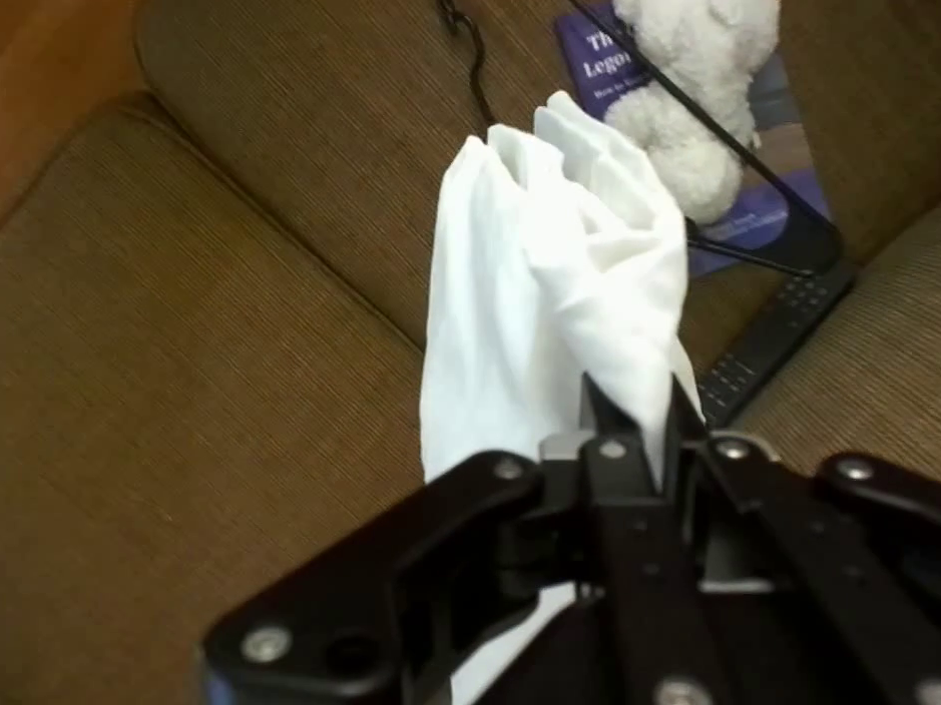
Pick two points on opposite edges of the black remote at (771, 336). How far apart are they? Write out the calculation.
Actual size ≈ 4.1 cm
Edge pixels: (753, 320), (791, 354)
Size in the image = √((791 - 753)² + (354 - 320)²) = 51 px
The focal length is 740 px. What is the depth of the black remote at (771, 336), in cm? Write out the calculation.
Depth = focal length · actual size / size in the image = 740 · 4.1 / 51 = 59.5 cm
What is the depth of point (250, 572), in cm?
67.1
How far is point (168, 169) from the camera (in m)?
0.624
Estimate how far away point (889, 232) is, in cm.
58.3
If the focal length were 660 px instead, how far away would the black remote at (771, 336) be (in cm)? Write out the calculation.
Depth = focal length · actual size / size in the image = 660 · 4.1 / 51 = 53.1 cm
